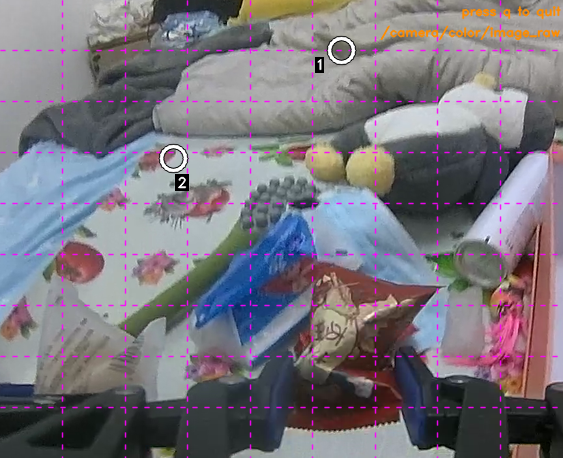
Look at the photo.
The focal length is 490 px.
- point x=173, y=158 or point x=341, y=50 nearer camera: point x=173, y=158
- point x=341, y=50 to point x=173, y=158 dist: 39.8 centimetres
